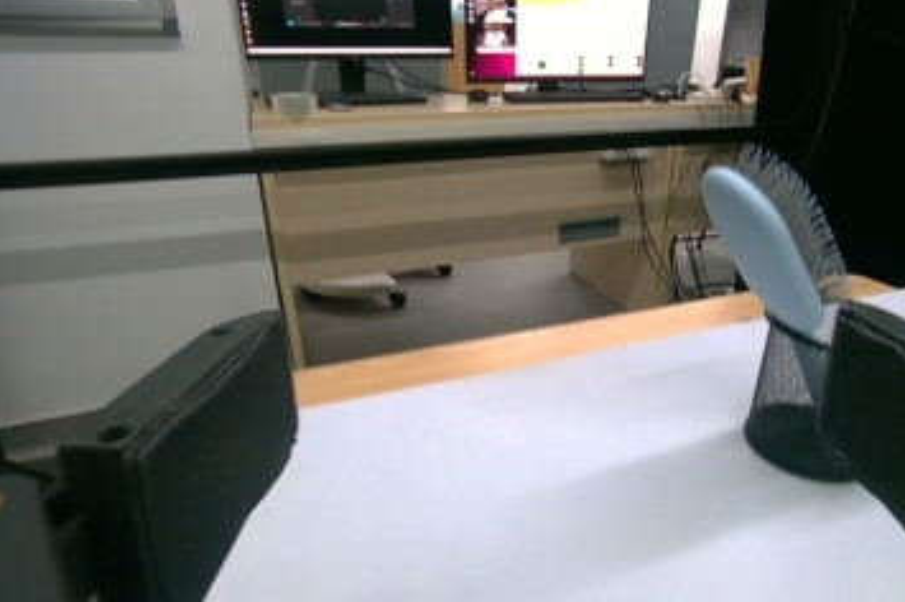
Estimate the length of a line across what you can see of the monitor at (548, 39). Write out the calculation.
Real span ≈ 60.0 cm
Opposite edges: (467, 39), (646, 39)
Apparent span = 646 − 467 = 179 px
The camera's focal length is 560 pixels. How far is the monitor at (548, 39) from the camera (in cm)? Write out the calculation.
Depth = focal length × real span / apparent span = 560 × 60.0 / 179 = 187.7 cm
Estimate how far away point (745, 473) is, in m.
0.369
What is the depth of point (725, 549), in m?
0.311
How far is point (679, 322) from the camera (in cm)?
61.8
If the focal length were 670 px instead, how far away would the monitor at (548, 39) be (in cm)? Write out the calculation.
Depth = focal length × real span / apparent span = 670 × 60.0 / 179 = 224.6 cm
